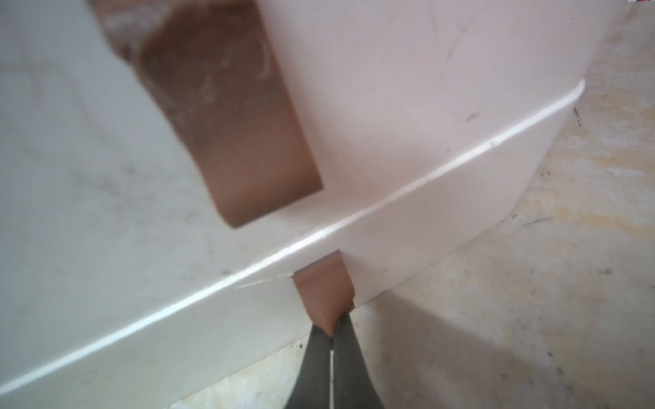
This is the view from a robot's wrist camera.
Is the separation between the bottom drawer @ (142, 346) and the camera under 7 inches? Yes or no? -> yes
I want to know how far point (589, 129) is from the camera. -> 6.9 inches
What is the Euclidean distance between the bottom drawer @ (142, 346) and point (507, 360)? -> 5.8 inches
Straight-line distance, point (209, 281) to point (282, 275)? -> 0.9 inches
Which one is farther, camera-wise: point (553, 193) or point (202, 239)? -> point (553, 193)
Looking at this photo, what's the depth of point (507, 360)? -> 4.1 inches
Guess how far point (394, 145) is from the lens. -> 2.5 inches
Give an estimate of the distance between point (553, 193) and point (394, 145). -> 6.1 inches
